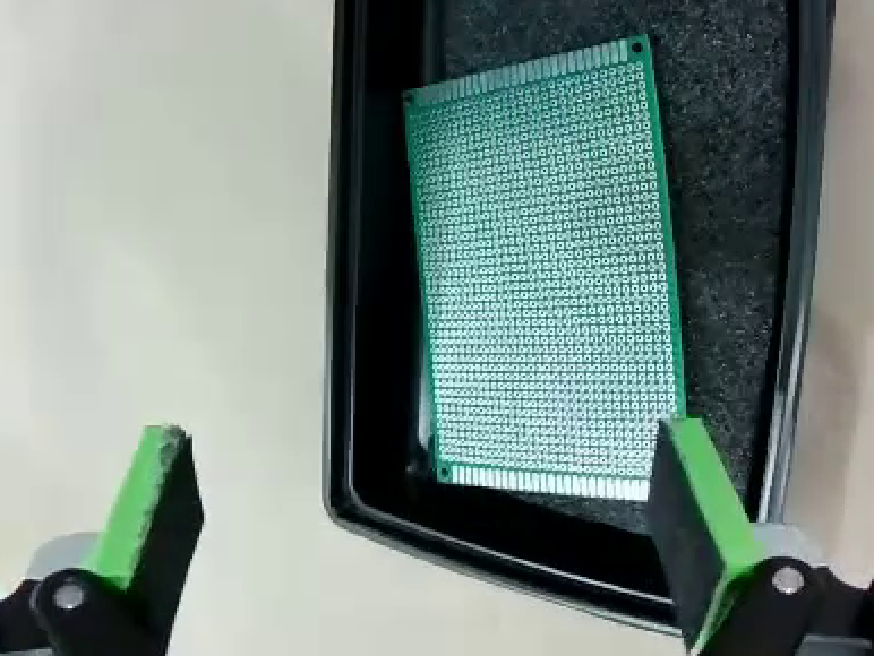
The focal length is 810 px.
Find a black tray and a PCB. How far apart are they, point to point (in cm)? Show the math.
Black tray: at (372, 222), depth ≈ 23.5 cm
PCB: at (549, 277), depth ≈ 21.7 cm
Difference across the image ≈ 5.0 cm
Depth difference = 23.5 - 21.7 = 1.8 cm
Distance = √(difference across the image² + depth difference²) = √(5.0² + 1.8²) = 5.3 cm
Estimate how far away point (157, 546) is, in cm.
10.8
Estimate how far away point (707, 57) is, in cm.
18.9
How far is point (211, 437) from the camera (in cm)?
32.3
